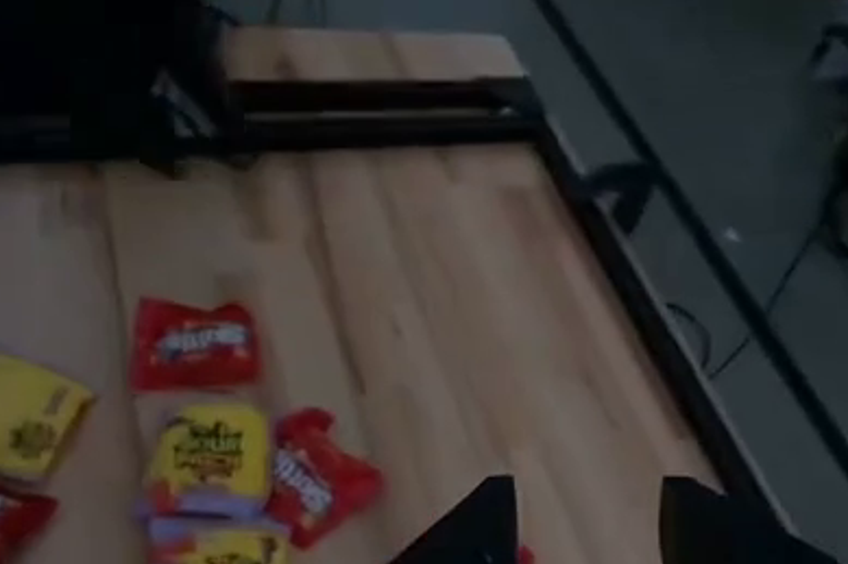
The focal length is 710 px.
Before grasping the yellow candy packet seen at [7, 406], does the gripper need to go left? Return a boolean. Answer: true
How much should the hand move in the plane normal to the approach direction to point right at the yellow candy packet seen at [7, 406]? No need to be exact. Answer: The gripper should go 32 cm left and 10 cm down.
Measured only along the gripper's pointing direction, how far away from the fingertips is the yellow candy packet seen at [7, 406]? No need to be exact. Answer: That'd be 29 cm.
